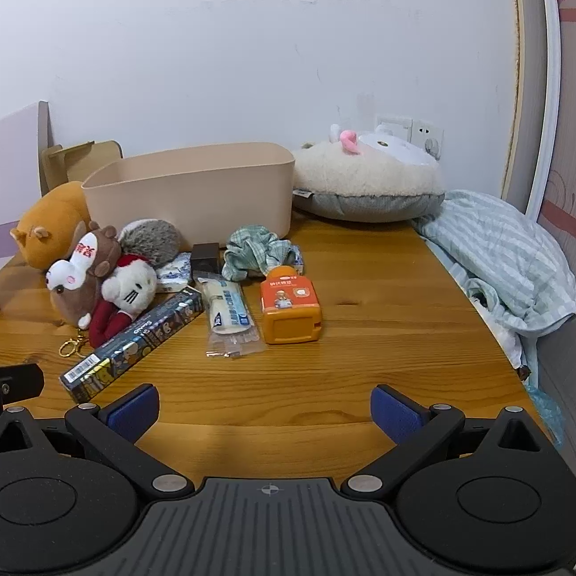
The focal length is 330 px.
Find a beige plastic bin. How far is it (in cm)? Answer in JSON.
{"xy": [212, 191], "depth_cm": 38.5}
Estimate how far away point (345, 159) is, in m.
0.437
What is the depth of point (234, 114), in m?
0.631
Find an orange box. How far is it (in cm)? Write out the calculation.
Position in the image: (291, 318)
Edge pixels: (261, 305), (319, 304)
Span in pixels = sqrt((319 - 261)^2 + (305 - 304)^2) = 58 px
Actual span: about 5.0 cm
Distance = focal length * actual span / span in pixels = 330 * 5.0 / 58 = 28.4 cm
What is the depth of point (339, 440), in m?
0.220
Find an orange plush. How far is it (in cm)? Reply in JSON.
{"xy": [50, 228], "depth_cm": 38.3}
